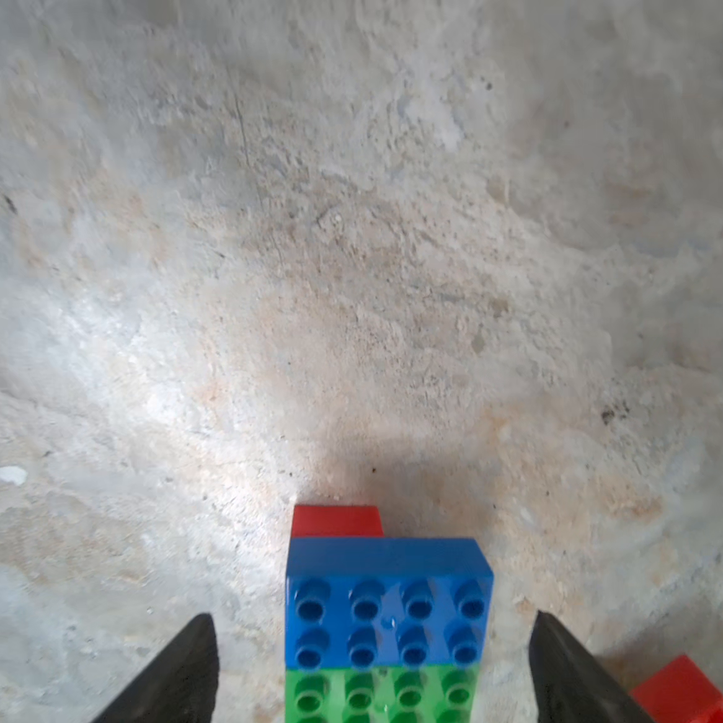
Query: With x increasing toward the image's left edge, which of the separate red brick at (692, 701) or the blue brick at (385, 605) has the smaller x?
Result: the separate red brick
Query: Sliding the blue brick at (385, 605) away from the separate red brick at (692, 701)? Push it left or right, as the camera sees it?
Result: left
